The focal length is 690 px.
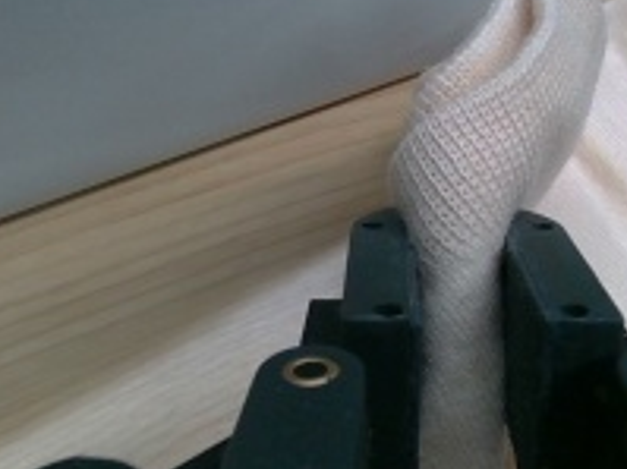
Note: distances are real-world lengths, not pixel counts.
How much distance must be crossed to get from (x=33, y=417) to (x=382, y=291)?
8.2 cm

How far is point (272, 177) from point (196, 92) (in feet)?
0.10

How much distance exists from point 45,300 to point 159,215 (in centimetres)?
3.0

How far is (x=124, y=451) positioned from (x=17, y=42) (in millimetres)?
74

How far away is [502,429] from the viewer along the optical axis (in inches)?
3.71

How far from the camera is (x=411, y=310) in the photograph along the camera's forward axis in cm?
7.9

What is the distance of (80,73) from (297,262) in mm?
61

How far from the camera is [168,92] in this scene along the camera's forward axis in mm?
144

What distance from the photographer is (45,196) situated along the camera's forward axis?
0.498 feet

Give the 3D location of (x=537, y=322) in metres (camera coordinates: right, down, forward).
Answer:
(0.026, 0.010, 0.077)

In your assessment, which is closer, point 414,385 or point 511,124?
point 414,385

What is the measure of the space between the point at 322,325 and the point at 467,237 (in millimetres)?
26

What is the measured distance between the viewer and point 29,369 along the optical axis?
13.8cm

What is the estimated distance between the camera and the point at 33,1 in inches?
4.27

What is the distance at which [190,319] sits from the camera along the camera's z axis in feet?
0.48

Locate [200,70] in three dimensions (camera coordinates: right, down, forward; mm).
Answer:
(-23, -34, 143)

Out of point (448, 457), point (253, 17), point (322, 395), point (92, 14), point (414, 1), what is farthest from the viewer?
point (414, 1)

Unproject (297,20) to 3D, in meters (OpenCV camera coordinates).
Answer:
(-0.003, -0.046, 0.146)

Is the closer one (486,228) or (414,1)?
(486,228)

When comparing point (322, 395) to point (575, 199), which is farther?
point (575, 199)

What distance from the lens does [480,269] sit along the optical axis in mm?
96

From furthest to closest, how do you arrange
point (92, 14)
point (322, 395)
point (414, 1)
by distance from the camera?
point (414, 1) > point (92, 14) > point (322, 395)

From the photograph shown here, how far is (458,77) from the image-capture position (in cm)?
11.3
